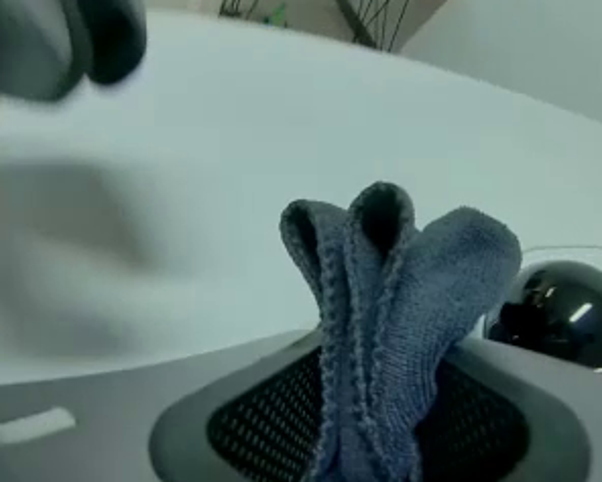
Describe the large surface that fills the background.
It is a smooth, plain, whitish surface with a curved far edge.

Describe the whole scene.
A folded, knitted blue-grey fabric item stands upright in front of a gripper with a dark mesh-like pad. Behind it is a smooth, pale surface, with a blurry dark grey object at the upper left and a shiny black rounded object at the right. Part of a floor and some thin dark bars or wires show at the top.

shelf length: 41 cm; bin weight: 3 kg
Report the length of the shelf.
The shelf is 41 cm long.

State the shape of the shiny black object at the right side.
Rounded, like a dome

I'd like the distance from the camera to the dark blue knitted cloth at <401, 271>.
~8.4 centimeters

For this image, is the surface at <554, 253> less than 40 centimeters away from the camera? Return a boolean.
true

whether the surface at <129, 360> is farther from the viewer than the surface at <381, 411>
Return a boolean.
true

Which is the far one, the surface at <182, 230> or the surface at <356, 116>?
the surface at <356, 116>

